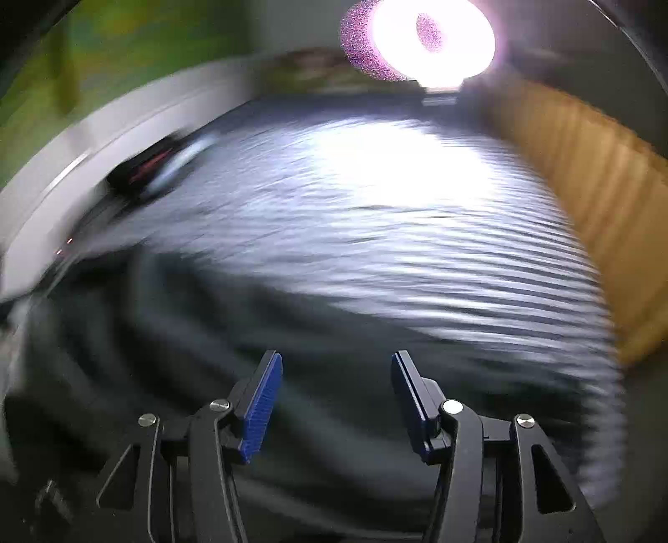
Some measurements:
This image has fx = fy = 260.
Question: For this image, is the spot at pixel (218, 97) less than 100 in away from the camera?
Answer: yes

Question: please estimate depth for the spot at pixel (524, 229)
A rough figure will do.
Answer: Around 14 in.

Question: How far into the scene is the spot at pixel (458, 142), counting from the camera? A rough figure will do.
Answer: About 22 in.

